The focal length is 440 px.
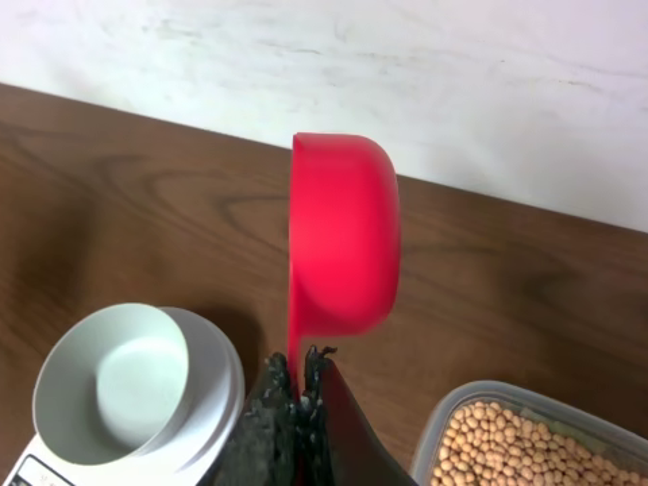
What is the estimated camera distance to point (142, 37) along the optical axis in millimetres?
494

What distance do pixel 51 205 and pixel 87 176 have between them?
0.193 ft

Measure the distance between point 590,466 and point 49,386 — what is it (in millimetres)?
372

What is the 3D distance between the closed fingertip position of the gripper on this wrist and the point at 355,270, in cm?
3.2

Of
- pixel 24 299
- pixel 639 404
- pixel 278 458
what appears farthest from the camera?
pixel 24 299

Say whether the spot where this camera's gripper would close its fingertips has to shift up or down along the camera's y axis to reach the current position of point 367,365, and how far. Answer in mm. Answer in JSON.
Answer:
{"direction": "down", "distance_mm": 71}

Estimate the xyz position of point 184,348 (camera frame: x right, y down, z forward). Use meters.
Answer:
(-0.105, 0.079, 0.320)

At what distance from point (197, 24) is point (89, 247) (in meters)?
0.276

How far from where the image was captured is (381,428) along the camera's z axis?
354mm

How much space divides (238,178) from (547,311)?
13.84 inches

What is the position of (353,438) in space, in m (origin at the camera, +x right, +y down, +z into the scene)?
(0.004, 0.029, 0.065)

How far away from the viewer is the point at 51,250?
0.489 m

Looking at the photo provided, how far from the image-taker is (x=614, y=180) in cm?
39.7

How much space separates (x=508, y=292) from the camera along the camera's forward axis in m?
0.410

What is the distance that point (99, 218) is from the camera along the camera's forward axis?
1.677 feet

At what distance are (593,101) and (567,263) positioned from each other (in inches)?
5.78

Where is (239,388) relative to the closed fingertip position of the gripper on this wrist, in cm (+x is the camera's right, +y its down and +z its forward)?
(-6.2, 8.6, 26.3)

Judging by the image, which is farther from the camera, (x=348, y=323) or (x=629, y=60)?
(x=629, y=60)

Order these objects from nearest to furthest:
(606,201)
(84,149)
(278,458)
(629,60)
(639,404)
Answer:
1. (278,458)
2. (629,60)
3. (639,404)
4. (606,201)
5. (84,149)

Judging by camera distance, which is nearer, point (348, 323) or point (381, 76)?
point (348, 323)

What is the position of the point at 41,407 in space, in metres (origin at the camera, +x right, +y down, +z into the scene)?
(-0.207, 0.120, 0.302)

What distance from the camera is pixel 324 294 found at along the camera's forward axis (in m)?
0.097

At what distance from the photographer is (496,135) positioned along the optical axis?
0.410m

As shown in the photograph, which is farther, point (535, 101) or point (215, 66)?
point (215, 66)

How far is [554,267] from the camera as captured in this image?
1.379ft

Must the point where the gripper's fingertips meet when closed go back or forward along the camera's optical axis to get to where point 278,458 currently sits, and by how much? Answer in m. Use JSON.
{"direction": "back", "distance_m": 0.032}

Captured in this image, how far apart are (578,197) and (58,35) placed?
0.651 meters
